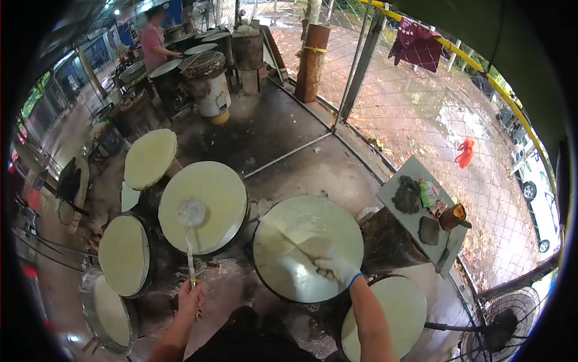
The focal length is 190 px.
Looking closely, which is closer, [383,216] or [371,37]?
[383,216]

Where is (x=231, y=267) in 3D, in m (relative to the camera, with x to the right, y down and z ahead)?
(-0.457, 0.645, 1.283)

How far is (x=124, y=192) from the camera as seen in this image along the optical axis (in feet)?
3.23

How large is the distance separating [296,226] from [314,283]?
8.33 inches

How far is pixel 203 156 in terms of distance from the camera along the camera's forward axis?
1848mm

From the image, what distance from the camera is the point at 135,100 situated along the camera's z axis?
133.8cm

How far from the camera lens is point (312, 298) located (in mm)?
532

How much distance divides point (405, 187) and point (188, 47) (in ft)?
9.78

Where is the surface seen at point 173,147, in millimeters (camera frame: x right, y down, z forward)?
(-557, -172, 740)

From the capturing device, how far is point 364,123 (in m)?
2.25

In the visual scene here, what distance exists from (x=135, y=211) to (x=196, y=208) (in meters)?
0.96

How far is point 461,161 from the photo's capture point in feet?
3.63

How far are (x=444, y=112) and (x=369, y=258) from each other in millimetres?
4570

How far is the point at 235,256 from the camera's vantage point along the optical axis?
0.83 m

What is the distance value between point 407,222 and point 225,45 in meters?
2.70

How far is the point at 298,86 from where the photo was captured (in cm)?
222.6

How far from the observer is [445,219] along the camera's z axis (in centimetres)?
56.1

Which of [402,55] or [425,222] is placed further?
[402,55]

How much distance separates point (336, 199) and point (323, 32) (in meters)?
1.85

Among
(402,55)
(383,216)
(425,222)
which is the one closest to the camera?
(425,222)

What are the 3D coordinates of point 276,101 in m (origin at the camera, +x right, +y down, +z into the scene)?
(-0.176, -1.053, 2.200)

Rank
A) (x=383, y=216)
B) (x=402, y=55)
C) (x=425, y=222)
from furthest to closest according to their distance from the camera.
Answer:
(x=402, y=55), (x=383, y=216), (x=425, y=222)
